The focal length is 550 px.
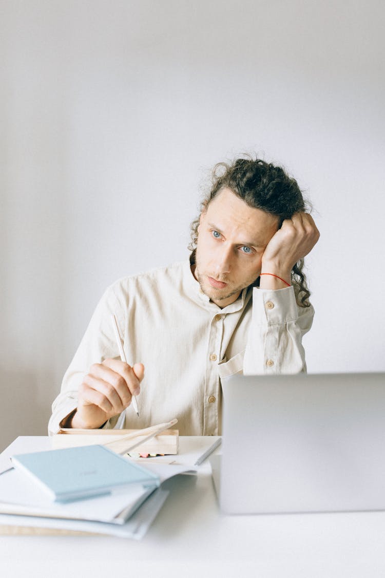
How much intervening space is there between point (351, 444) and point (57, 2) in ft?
7.33

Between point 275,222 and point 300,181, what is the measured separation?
1.03 metres

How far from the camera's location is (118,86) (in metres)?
2.32

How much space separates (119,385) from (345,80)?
201 centimetres

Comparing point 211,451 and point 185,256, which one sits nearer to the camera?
point 211,451

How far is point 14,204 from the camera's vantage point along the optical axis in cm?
227

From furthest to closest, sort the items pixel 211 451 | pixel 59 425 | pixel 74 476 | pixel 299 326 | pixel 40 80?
pixel 40 80 > pixel 299 326 > pixel 59 425 > pixel 211 451 > pixel 74 476

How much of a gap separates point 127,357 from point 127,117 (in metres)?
1.30

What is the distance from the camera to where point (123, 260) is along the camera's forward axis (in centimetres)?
234

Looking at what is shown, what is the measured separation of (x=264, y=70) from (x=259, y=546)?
7.15 feet

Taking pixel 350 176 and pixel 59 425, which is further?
pixel 350 176

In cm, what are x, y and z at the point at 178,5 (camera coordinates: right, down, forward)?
(-6, -120, 232)

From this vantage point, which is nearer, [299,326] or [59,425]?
[59,425]

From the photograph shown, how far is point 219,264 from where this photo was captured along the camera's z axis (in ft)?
4.45

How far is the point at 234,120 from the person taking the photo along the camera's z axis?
2375 millimetres

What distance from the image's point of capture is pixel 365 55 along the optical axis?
2.41 m

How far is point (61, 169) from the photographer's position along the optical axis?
7.52ft

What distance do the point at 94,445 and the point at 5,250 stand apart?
1.70m

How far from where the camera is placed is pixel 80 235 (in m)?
2.31

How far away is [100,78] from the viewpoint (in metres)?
2.30

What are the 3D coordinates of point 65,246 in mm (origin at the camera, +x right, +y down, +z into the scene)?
(-533, -177, 2301)

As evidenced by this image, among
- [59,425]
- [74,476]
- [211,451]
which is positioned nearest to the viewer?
[74,476]

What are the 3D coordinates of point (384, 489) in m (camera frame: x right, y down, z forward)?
(0.24, 0.25, 0.68)
